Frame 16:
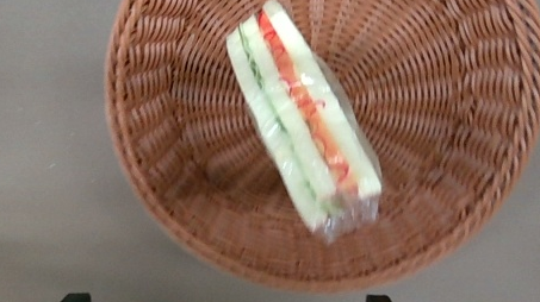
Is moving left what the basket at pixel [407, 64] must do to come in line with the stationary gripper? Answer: yes
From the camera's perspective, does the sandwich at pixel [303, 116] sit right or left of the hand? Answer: right
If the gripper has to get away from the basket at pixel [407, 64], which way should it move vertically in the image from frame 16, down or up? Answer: down
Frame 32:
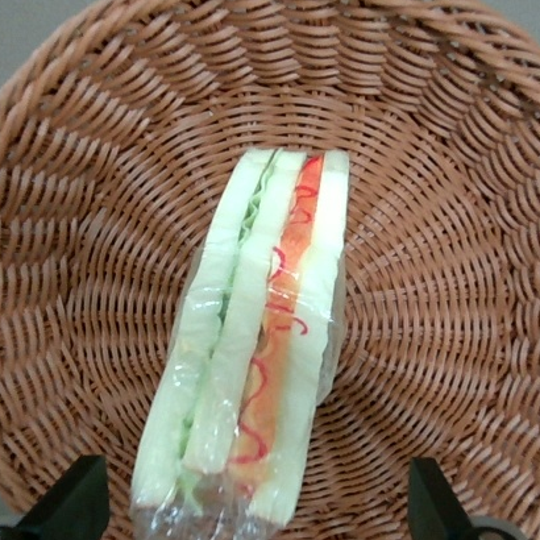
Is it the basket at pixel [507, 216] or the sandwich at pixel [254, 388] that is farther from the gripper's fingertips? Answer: the basket
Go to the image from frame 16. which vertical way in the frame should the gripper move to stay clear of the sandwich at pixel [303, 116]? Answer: down
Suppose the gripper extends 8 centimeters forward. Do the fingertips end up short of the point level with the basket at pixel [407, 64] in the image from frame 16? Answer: yes
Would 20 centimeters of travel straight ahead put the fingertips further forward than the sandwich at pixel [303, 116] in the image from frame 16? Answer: yes
